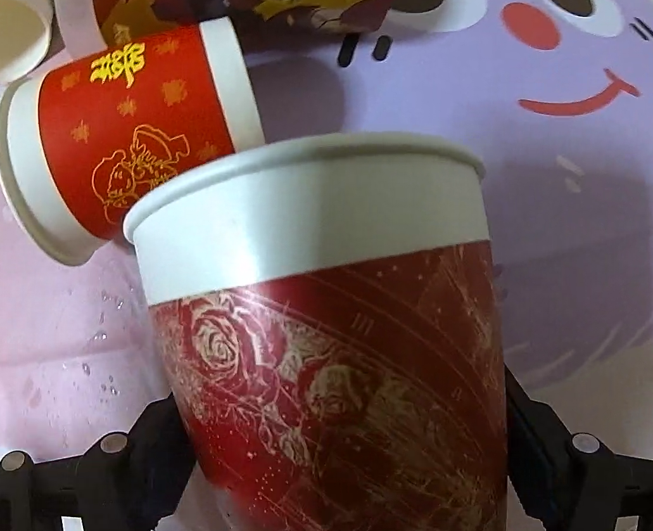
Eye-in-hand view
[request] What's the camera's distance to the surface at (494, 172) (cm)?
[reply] 14.2 cm.
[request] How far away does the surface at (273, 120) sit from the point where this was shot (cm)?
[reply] Its depth is about 14.5 cm.
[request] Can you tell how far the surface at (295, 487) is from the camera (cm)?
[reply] It's 6.2 cm away.
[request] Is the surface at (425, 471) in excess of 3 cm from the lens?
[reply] yep
